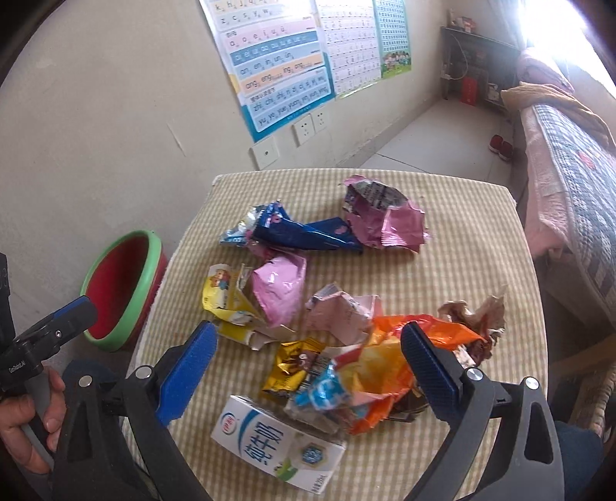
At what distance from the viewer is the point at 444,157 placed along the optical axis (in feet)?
3.428

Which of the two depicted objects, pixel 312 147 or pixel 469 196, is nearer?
pixel 469 196

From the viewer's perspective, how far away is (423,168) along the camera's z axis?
102.1 cm

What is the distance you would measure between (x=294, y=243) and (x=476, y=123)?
1854 mm

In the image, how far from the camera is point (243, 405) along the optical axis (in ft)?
0.566

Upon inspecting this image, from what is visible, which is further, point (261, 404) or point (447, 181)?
point (447, 181)

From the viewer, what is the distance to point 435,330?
13.0cm

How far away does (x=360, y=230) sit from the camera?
28.4 centimetres

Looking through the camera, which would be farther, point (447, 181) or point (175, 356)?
point (447, 181)

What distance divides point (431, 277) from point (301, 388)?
182 mm

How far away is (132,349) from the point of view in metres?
0.287

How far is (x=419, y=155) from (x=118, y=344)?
139.7cm

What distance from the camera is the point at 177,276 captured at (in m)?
0.322

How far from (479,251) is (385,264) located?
130 mm

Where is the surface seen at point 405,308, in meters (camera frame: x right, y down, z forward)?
(0.103, 0.052, 0.232)

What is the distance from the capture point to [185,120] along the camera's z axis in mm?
439

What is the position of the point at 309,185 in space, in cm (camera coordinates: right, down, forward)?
(0.1, -12.0, 37.1)

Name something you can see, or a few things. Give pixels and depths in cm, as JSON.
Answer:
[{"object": "checked table", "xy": [474, 247], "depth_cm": 24.9}]
